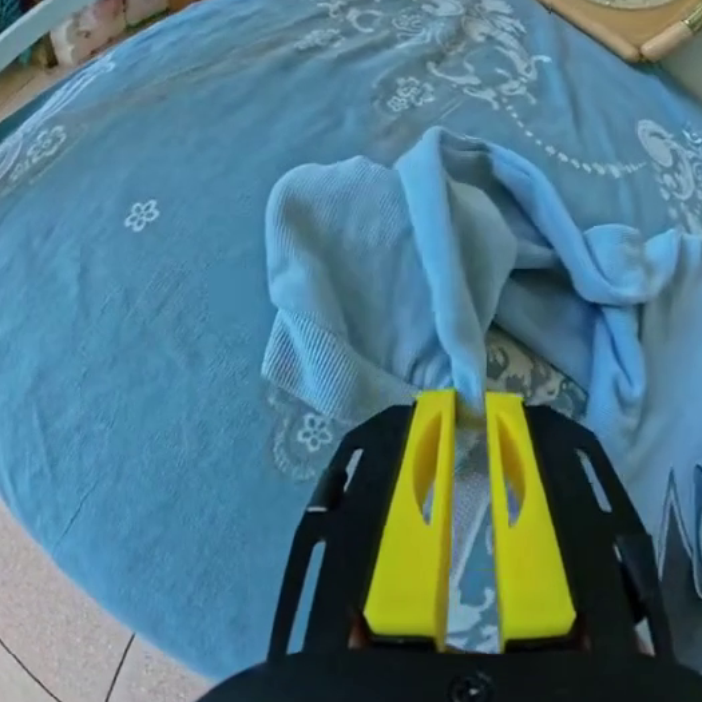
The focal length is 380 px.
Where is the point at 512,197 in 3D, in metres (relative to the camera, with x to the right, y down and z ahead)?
(0.133, -0.141, 0.301)

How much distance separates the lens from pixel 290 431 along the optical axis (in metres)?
0.25

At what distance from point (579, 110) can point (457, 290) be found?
1.392 ft

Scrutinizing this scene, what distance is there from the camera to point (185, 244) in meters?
0.28

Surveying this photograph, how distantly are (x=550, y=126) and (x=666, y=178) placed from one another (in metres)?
0.21

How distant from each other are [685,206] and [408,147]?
1.353ft

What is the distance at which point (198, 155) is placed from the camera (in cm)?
30.7

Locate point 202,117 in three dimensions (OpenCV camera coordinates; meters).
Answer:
(-0.153, -0.218, 0.320)

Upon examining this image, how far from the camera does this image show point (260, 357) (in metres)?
0.26

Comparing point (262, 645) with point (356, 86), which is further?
point (356, 86)

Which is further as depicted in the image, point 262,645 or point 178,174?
point 178,174

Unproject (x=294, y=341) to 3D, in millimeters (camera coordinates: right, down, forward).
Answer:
(-34, -6, 231)

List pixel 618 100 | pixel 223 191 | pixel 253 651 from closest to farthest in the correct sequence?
pixel 253 651
pixel 223 191
pixel 618 100

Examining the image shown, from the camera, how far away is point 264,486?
0.777ft

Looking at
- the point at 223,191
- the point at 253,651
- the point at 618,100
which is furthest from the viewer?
the point at 618,100

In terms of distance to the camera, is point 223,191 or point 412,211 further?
point 223,191

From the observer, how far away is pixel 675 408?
27.8 centimetres

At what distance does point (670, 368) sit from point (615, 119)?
38.5 cm

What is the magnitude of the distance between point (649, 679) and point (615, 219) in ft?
1.48

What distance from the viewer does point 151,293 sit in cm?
26.9

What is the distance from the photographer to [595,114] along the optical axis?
398mm

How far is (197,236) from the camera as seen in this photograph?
0.28 m

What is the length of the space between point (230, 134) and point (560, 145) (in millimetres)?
352
